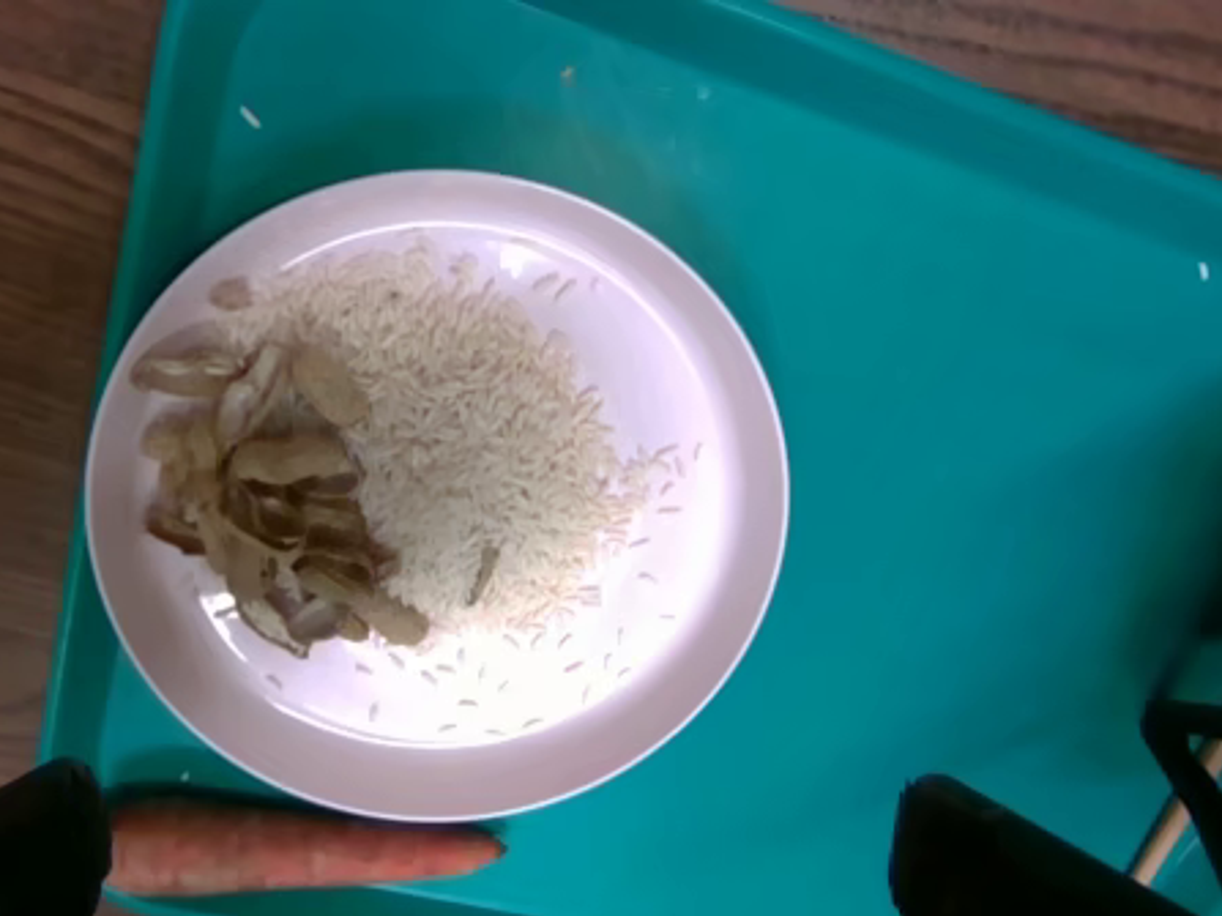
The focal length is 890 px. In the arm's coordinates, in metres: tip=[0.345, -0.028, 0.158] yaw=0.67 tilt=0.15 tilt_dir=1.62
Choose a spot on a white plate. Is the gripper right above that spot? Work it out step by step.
White plate: pixel (386, 734)
Where the gripper would land: (452, 439)
Error right in the picture ≈ -0.020 m
Error up in the picture ≈ -0.100 m
Picture right, in the arm's axes = (cos(yaw), sin(yaw)) = (cos(0.67), sin(0.67)) = (0.784, 0.621)
Picture up, in the arm's axes = (-sin(yaw), cos(yaw)) = (-0.621, 0.784)
Move = error right · picture right + error up · picture up = -0.020 · (0.784, 0.621) + (-0.100) · (-0.621, 0.784) = (0.046, -0.091) m
Target = tip + move = (0.345, -0.028) + (0.046, -0.091) = (0.391, -0.119) m
Distance to move = √(0.046² + (-0.091)²) = 0.102 m
Lined up (within 0.02 m)? 0.102 ≥ 0.02, so no
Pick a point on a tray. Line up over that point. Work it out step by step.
Tray: pixel (1062, 332)
Where the gripper would land: (452, 439)
Error right in the picture ≈ 0.174 m
Error up in the picture ≈ 0.025 m
Picture right, in the arm's axes = (cos(yaw), sin(yaw)) = (cos(0.67), sin(0.67)) = (0.784, 0.621)
Picture up, in the arm's axes = (-sin(yaw), cos(yaw)) = (-0.621, 0.784)
Move = error right · picture right + error up · picture up = 0.174 · (0.784, 0.621) + 0.025 · (-0.621, 0.784) = (0.121, 0.128) m
Target = tip + move = (0.345, -0.028) + (0.121, 0.128) = (0.466, 0.100) m
Distance to move = √(0.121² + 0.128²) = 0.176 m
Already lined up (within 0.02 m)? 0.176 ≥ 0.02, so no
